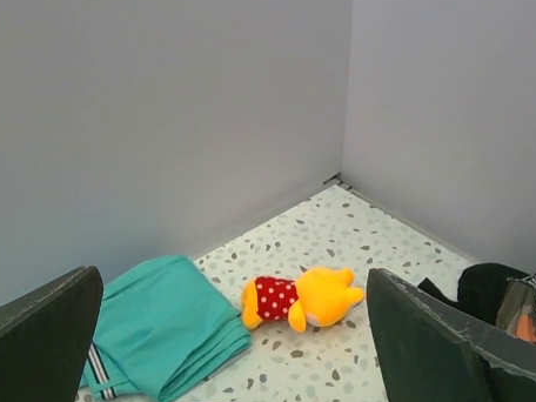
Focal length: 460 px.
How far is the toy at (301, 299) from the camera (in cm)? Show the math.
Actual size ≈ 8.2 cm
Opposite edges: (298, 278), (306, 327)
Size in pixels = √((306 - 298)² + (327 - 278)²) = 50 px
Depth = focal length × actual size / size in pixels = 460 × 8.2 / 50 = 75.4 cm
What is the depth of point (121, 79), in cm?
70.2
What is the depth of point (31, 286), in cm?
76.4
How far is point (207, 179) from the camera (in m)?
0.908
